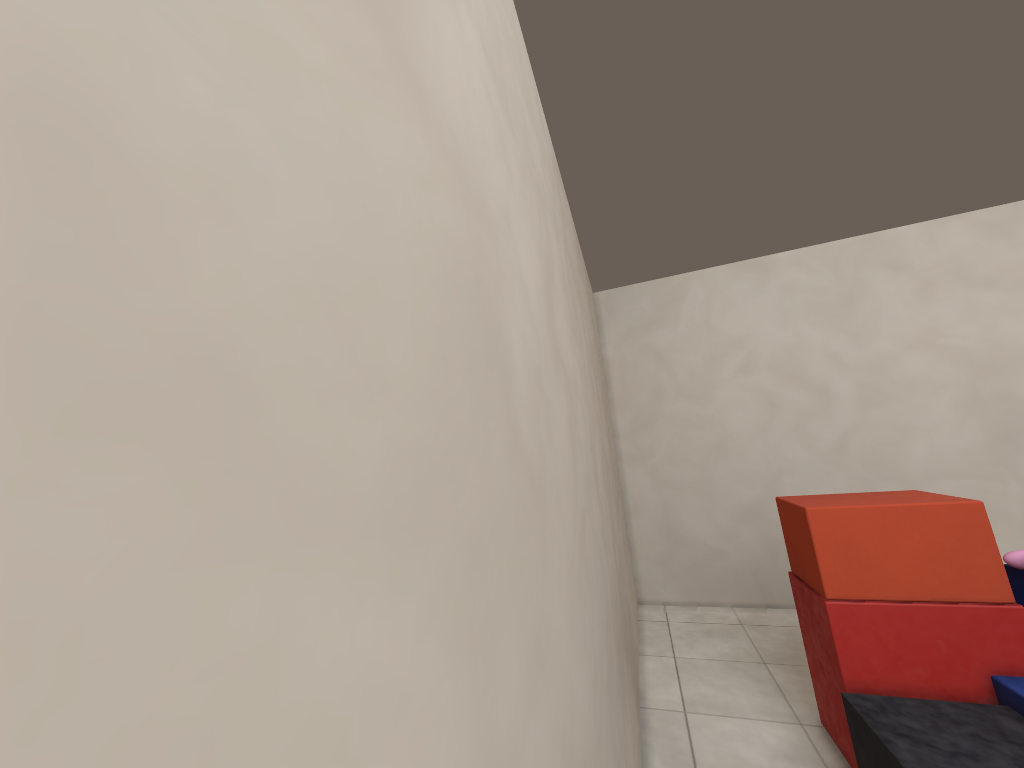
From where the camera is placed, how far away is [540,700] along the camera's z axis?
1.363ft

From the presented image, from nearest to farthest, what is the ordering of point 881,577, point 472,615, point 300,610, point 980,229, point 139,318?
point 139,318 → point 300,610 → point 472,615 → point 881,577 → point 980,229

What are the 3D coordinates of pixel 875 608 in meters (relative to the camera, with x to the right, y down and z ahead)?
(1.178, 0.727, 1.187)

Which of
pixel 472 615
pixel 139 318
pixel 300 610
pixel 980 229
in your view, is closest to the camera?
pixel 139 318

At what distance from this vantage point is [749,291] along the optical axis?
8.891 feet

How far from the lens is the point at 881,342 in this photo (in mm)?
2416

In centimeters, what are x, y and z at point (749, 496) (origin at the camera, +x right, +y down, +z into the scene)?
(162.9, 77.1, 251.2)

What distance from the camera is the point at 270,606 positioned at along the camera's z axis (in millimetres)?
142

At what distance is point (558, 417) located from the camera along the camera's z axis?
0.77m

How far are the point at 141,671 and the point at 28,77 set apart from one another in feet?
0.55

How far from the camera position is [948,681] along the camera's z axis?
1.11 metres

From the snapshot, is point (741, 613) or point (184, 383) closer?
point (184, 383)

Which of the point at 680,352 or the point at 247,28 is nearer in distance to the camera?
the point at 247,28

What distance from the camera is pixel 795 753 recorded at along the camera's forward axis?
4.264 feet

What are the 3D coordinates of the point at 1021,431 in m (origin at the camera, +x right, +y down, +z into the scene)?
(2.981, 0.278, 2.143)

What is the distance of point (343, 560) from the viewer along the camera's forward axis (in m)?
0.18

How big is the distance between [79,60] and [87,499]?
0.431ft

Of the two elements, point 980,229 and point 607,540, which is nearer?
point 607,540

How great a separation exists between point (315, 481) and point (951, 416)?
3.48 metres

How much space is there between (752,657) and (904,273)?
102.40 inches

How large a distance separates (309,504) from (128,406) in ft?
0.25

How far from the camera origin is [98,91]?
11.5cm

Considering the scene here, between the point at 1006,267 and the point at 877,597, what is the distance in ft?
8.51
